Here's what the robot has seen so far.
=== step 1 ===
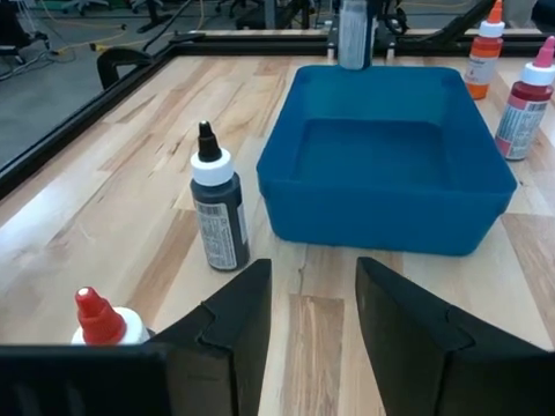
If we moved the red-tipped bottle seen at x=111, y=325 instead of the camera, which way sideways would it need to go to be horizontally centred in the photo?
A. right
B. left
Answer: A
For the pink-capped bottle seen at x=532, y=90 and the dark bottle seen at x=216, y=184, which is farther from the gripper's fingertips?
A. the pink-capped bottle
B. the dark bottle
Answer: A
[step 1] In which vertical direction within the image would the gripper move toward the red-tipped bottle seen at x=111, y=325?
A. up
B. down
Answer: B
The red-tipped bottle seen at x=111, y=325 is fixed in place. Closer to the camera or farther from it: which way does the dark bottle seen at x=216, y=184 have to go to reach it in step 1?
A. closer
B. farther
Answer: A
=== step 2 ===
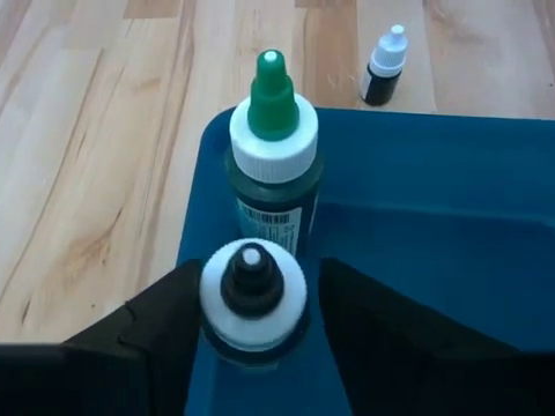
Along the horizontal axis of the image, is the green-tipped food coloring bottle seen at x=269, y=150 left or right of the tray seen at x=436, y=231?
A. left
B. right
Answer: A
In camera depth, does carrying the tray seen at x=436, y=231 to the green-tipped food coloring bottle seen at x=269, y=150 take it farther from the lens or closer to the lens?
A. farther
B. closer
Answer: B
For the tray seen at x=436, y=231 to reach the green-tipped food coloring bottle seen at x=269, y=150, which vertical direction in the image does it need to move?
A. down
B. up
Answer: B
